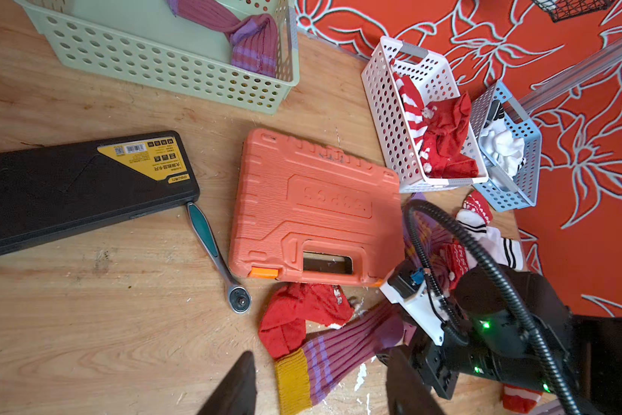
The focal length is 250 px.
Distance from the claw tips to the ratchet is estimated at 0.265 metres.
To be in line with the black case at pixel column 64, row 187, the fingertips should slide 0.264 metres to the left.
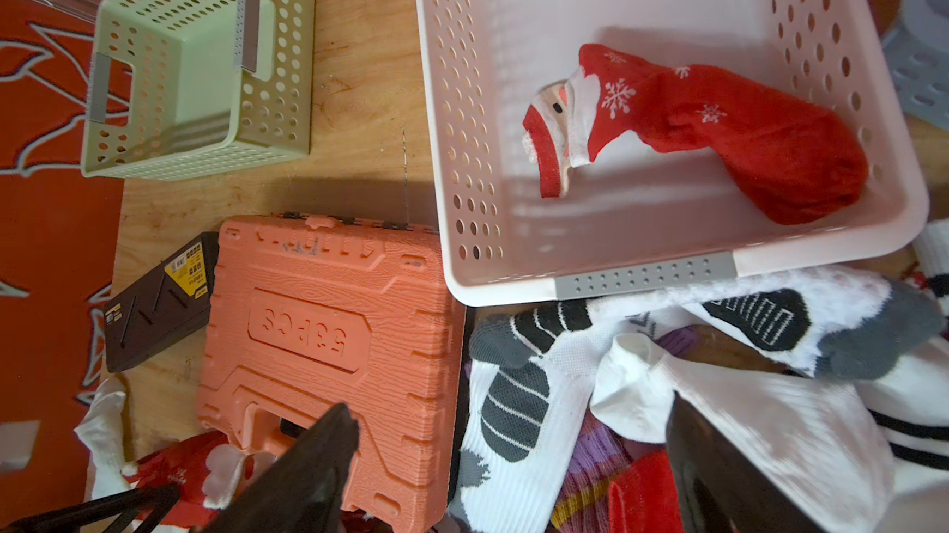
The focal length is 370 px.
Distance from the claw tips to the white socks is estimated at 0.151 metres.
